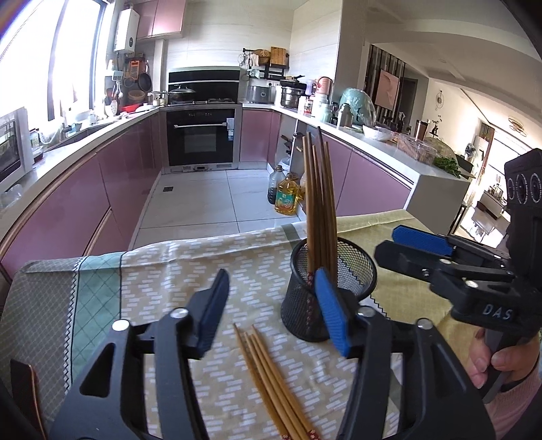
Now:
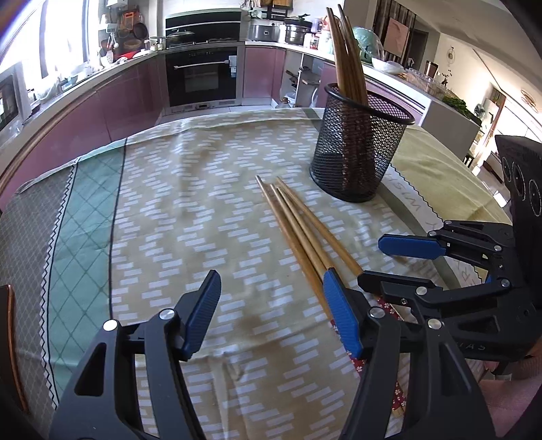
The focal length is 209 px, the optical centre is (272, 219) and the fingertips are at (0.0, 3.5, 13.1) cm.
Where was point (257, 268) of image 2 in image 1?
[231, 400]
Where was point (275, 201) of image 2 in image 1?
[247, 349]
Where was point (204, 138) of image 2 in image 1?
[189, 272]
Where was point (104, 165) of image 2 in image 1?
[103, 283]
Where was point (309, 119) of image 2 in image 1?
[288, 241]
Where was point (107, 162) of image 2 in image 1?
[106, 281]
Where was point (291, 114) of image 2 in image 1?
[271, 237]
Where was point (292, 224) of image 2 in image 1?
[259, 371]
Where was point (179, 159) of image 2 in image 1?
[168, 297]
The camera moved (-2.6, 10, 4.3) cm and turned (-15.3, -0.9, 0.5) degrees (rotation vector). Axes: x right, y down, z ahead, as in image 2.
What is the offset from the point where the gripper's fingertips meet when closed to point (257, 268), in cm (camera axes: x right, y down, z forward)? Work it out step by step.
In image 1: (231, 400)
Lens distortion: too large to triangulate
Depth by eye ≈ 14.4 cm
Right of the camera = (x − centre x) × depth ÷ focal length = (257 − 272) × 14.4 ÷ 209 = -1.0 cm
Down from the camera = (y − centre y) × depth ÷ focal length = (268 − 219) × 14.4 ÷ 209 = 3.4 cm
From the fingertips = (right, down, depth) − fingertips = (-1.0, 3.4, 14.4) − (0.0, 3.5, 13.1) = (-1.0, -0.1, 1.3) cm
If I closed now, would that point be between the fingertips? maybe
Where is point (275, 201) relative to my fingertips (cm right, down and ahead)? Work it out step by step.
In image 1: (247, 349)
Lens distortion: too large to triangulate
Depth by eye ≈ 18.6 cm
Right of the camera = (x − centre x) × depth ÷ focal length = (275 − 272) × 18.6 ÷ 209 = 0.3 cm
Down from the camera = (y − centre y) × depth ÷ focal length = (201 − 219) × 18.6 ÷ 209 = -1.6 cm
From the fingertips = (right, down, depth) − fingertips = (0.3, -1.6, 18.6) − (0.0, 3.5, 13.1) = (0.3, -5.1, 5.5) cm
If I closed now, would that point be between the fingertips? no
